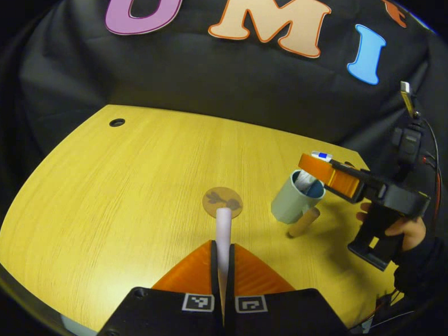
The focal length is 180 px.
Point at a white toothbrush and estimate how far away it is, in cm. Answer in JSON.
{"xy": [224, 226], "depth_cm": 13.7}
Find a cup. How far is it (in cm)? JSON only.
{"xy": [292, 203], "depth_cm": 33.0}
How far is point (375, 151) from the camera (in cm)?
63.1
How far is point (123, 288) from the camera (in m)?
0.20
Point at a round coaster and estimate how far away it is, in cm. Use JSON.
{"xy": [222, 201], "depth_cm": 38.1}
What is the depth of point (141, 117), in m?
0.56
